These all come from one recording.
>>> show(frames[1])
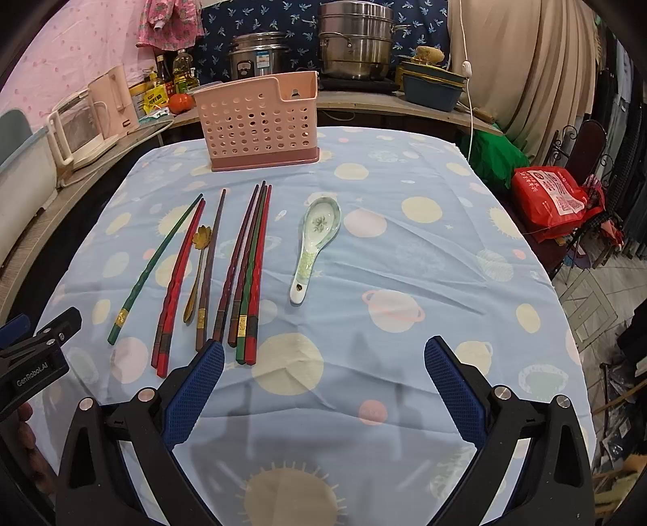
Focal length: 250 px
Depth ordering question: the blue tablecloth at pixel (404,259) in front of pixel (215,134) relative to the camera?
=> yep
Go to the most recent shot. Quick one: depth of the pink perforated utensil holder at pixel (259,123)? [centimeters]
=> roughly 31.2 centimetres
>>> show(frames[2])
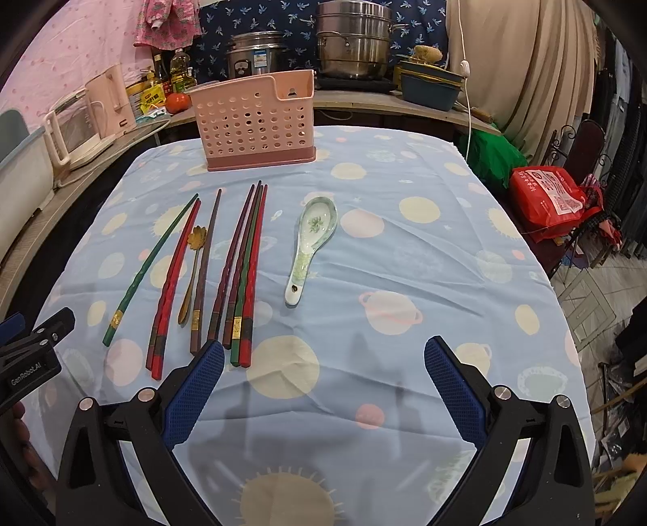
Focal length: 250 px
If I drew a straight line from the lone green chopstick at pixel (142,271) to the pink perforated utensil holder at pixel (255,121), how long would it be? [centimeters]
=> roughly 25.4 centimetres
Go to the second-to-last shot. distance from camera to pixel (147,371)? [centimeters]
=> roughly 16.1 centimetres
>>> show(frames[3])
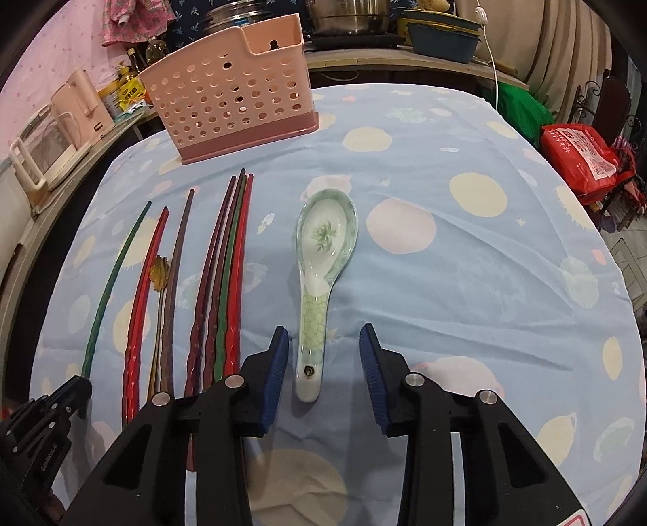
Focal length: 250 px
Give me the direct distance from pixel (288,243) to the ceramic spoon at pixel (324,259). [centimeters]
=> roughly 3.4 centimetres
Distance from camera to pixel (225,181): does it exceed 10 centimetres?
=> yep
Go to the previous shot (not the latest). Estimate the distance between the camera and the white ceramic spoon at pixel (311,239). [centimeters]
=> roughly 24.7 centimetres
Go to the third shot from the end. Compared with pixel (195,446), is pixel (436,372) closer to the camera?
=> yep
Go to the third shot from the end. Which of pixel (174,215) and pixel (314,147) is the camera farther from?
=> pixel (314,147)
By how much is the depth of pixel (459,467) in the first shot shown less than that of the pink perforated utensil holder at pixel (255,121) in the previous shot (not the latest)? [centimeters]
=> 19.2 centimetres
